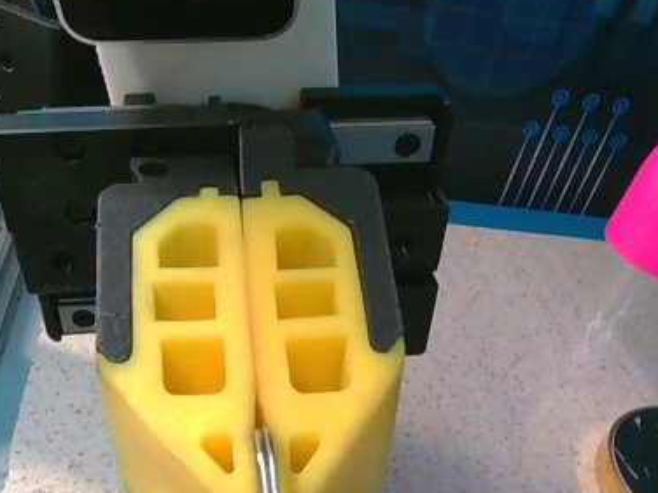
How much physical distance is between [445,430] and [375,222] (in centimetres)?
38.1

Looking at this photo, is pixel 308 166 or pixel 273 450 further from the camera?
pixel 308 166

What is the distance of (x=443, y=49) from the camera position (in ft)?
2.38

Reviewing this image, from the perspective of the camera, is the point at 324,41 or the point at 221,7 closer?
the point at 221,7

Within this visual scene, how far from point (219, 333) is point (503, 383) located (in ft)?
1.52

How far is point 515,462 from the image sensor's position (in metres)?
0.47

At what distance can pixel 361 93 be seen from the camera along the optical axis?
16.3 cm

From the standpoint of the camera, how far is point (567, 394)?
54.6 cm

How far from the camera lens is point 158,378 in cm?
10.4

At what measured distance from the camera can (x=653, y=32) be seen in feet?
2.48

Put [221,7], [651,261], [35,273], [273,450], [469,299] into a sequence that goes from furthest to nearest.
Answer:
[469,299] → [651,261] → [35,273] → [221,7] → [273,450]

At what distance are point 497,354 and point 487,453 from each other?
11.9 cm

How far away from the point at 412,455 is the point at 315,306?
35.9 cm

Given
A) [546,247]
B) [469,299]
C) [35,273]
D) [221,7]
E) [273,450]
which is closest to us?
[273,450]

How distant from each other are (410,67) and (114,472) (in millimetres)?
512

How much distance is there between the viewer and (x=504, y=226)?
31.30 inches

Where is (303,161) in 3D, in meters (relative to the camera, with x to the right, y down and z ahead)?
(-0.005, -0.017, 0.139)

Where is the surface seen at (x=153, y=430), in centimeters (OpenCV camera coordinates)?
(-2.6, 2.8, 9.9)

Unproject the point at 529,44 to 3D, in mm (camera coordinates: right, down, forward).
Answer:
(202, -204, 740)

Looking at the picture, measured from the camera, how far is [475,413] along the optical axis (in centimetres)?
50.0

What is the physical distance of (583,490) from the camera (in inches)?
18.06

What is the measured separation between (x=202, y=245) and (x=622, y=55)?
29.30 inches
